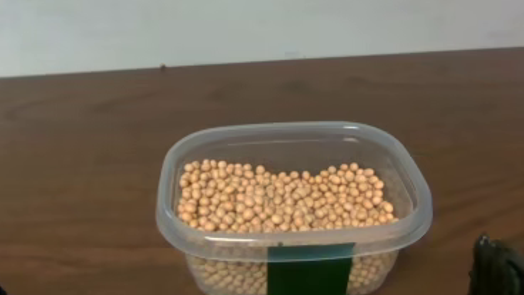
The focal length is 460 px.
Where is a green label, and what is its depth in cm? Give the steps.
Location: (308, 282)
Opposite edges: (268, 278), (348, 278)
Apparent span = 348 − 268 = 80 px
True span ≈ 4.6 cm
Depth = focal length × true span / apparent span = 460 × 4.6 / 80 = 26.4 cm
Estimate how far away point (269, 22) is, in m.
0.589
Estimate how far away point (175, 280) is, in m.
0.312
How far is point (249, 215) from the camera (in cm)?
27.9
